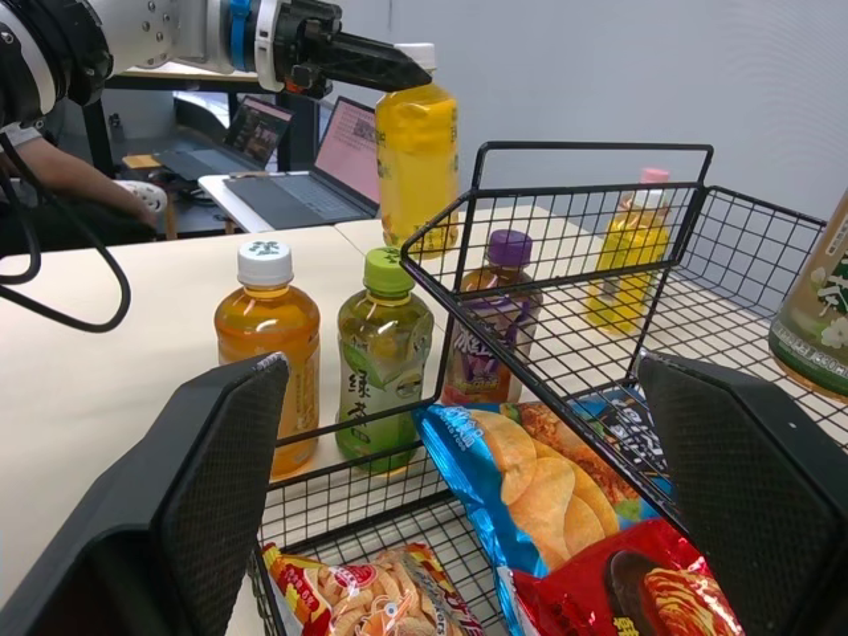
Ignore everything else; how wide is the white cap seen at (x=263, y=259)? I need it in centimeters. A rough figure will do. 3 cm
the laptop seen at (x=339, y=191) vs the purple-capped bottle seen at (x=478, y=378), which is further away the laptop
